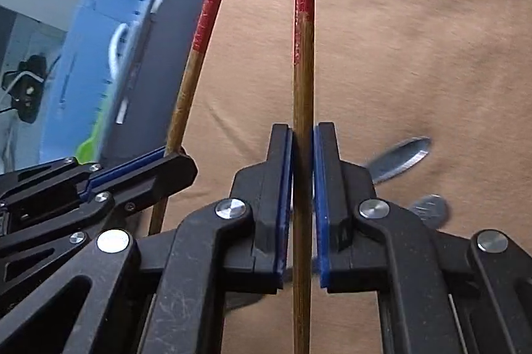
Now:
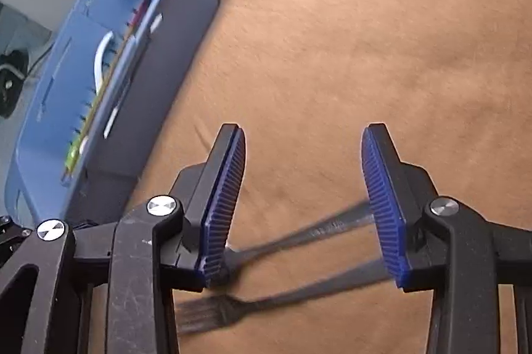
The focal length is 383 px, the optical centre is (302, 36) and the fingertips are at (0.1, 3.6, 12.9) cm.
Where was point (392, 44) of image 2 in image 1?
out of view
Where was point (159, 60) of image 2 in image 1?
[164, 40]
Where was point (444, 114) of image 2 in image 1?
[450, 60]
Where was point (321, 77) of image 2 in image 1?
[322, 36]
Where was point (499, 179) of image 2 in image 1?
[513, 125]
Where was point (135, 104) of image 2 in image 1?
[145, 87]
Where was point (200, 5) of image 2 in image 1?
out of view
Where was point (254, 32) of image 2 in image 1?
out of view
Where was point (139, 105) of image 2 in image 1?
[150, 88]
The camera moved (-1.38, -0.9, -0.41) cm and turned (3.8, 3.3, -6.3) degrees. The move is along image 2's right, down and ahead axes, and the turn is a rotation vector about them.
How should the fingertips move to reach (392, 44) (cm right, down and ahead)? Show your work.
Match in image 1: out of view, so can't triangulate
Depth ~ 22.2 cm
Right of the camera ~ 5.4 cm
Down from the camera ~ 0.5 cm
From the fingertips = (right, down, depth) - fingertips = (5.4, 0.5, 22.2) - (0.1, 3.6, 12.9) = (5.3, -3.1, 9.3) cm
Would closing now pinch that exact spot? no
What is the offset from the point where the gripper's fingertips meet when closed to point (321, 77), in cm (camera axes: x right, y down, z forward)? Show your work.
Match in image 1: (322, 36)
Lens distortion: small
Corrected for the turn = (322, 36) rotated by (-3.8, -3.3, 6.3) degrees = (298, 62)
Disparity in x = 298 - 321 = -23 px
Pixels from centre = 298 - 302 = -4 px
Depth = (focal length * move right - pixels from centre * move ahead) / disparity = (383 * (-1.38) - (-4) * (-0.41)) / (-23) = (-528.54 - 1.64) / (-23) = -530.18 / (-23) = 23.1 cm
Right of the camera = (x - centre x) * depth / focal length = (321 - 302) * 23.1 / 383 = 1.1 cm
Down from the camera = (y - centre y) * depth / focal length = (77 - 36) * 23.1 / 383 = 2.5 cm
From the fingertips = (right, down, depth) - fingertips = (1.1, 2.5, 23.1) - (0.1, 3.6, 12.9) = (1.0, -1.1, 10.2) cm
Would closing now pinch that exact spot? no
